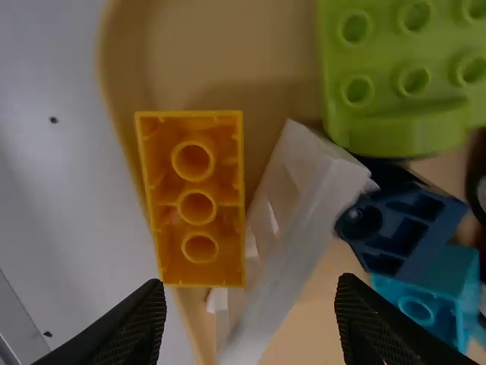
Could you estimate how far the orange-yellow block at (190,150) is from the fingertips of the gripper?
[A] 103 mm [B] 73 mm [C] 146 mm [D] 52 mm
[D]
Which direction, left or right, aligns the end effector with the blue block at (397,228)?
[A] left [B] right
[B]
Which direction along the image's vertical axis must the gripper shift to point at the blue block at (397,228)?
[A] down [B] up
[B]
